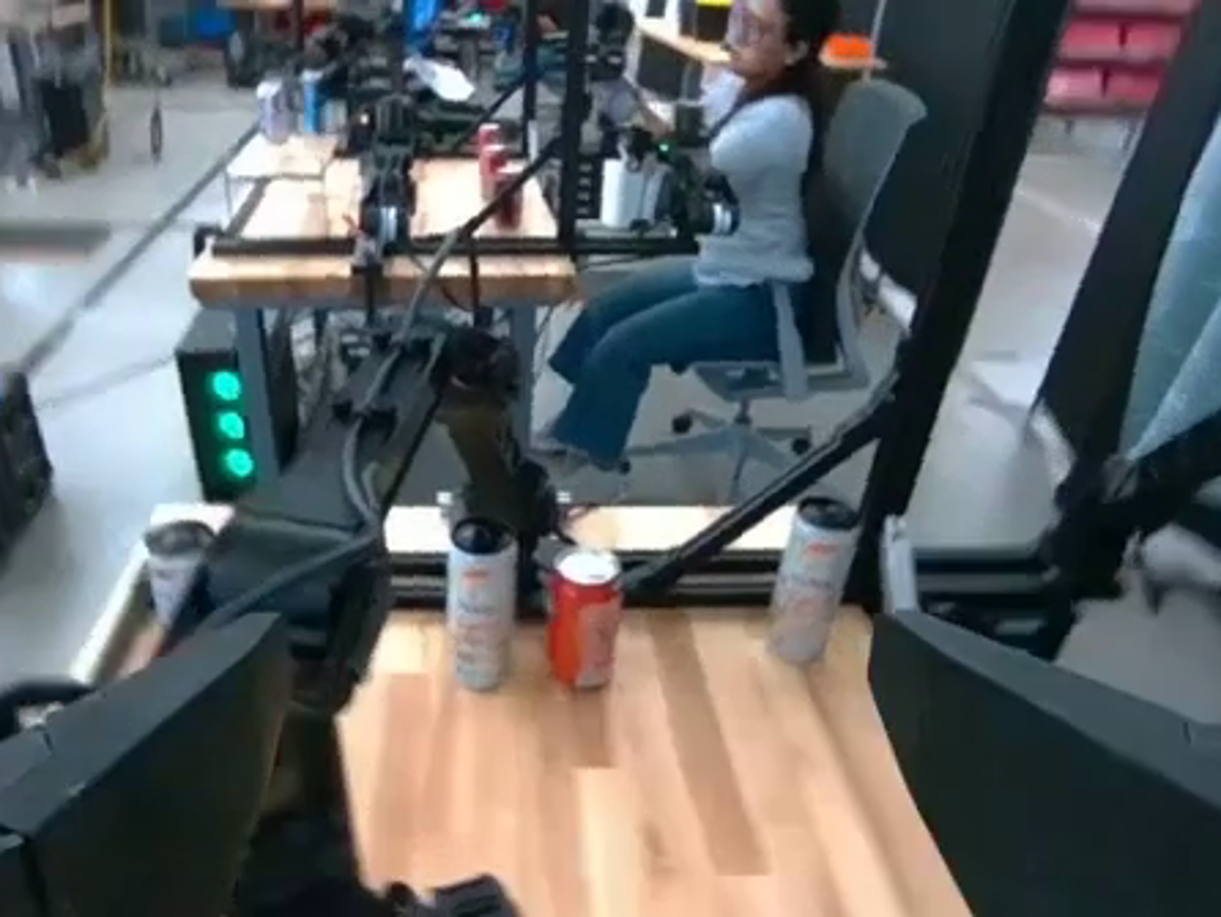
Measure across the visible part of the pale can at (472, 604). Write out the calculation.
True size ≈ 5.9 cm
Opposite edges: (447, 604), (516, 604)
Size in pixels = 516 − 447 = 69 px
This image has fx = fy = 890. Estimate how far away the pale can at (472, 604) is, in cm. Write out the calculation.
Distance = focal length × true size / size in pixels = 890 × 5.9 / 69 = 76.1 cm
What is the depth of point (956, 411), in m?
3.298
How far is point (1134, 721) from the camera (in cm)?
7.4
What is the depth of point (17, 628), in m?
2.099
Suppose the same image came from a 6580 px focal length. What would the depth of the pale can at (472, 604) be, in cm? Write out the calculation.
Distance = focal length × true size / size in pixels = 6580 × 5.9 / 69 = 562.6 cm
